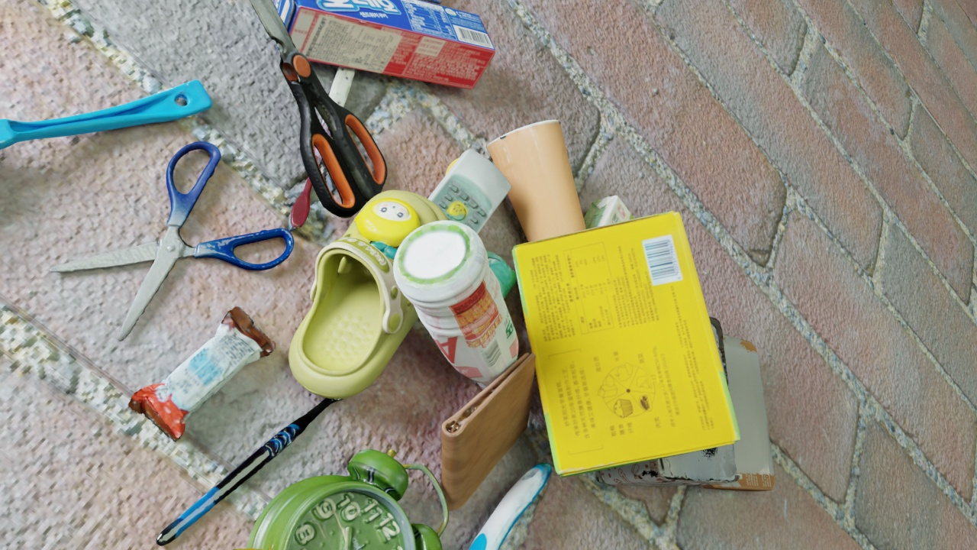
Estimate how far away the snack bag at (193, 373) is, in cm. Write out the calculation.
Endpoints: (150, 419), (253, 322)
Actual span ~ 10.1 cm
Span in pixels = sqrt((253 - 150)**2 + (419 - 322)**2) = 141 px
Focal length ~ 700 px
Depth = focal length * actual span / span in pixels = 700 * 10.1 / 141 = 50.1 cm
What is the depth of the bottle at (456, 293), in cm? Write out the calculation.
Endpoints: (416, 228), (509, 367)
Actual span ~ 13.5 cm
Span in pixels = sqrt((509 - 416)**2 + (367 - 228)**2) = 167 px
Depth = focal length * actual span / span in pixels = 700 * 13.5 / 167 = 56.6 cm
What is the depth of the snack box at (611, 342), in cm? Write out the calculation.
Endpoints: (601, 227), (648, 460)
Actual span ~ 21.5 cm
Span in pixels = sqrt((648 - 601)**2 + (460 - 227)**2) = 238 px
Depth = focal length * actual span / span in pixels = 700 * 21.5 / 238 = 63.2 cm
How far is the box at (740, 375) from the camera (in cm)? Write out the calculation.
Endpoints: (595, 473), (773, 472)
Actual span ~ 19.3 cm
Span in pixels = sqrt((773 - 595)**2 + (473 - 472)**2) = 178 px
Depth = focal length * actual span / span in pixels = 700 * 19.3 / 178 = 75.9 cm
